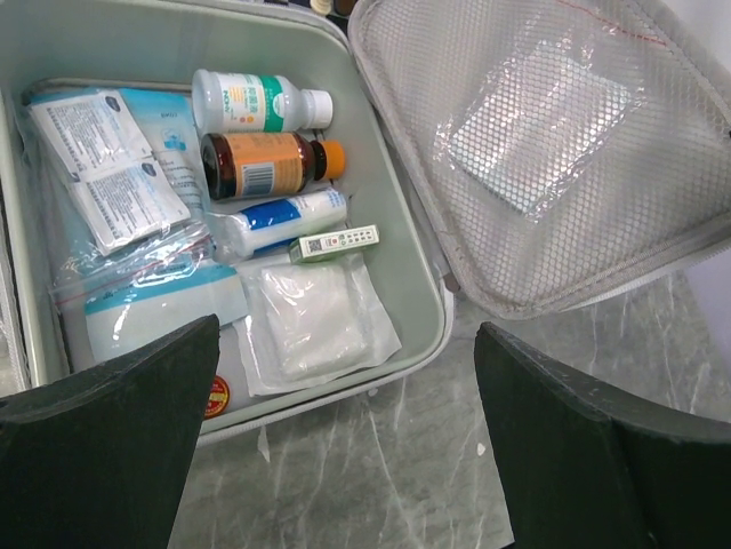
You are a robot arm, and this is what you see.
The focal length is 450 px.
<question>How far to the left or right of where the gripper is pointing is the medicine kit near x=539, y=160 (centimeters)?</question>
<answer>10.7cm right, more or less.</answer>
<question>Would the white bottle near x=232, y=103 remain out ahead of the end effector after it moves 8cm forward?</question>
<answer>Yes.</answer>
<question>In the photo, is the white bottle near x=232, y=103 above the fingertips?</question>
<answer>Yes.</answer>
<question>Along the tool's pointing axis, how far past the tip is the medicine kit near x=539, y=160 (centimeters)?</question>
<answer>About 13.9cm, forward only.</answer>
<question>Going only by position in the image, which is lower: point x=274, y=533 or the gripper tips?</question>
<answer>In the image, point x=274, y=533 appears lower than the gripper tips.</answer>
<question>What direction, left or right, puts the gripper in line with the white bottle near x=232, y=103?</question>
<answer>Hmm, left.</answer>
